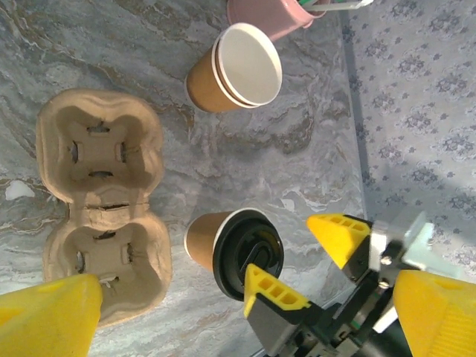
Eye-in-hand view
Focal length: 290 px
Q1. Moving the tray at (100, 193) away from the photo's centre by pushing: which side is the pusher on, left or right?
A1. right

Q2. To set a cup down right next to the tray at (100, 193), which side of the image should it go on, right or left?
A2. left

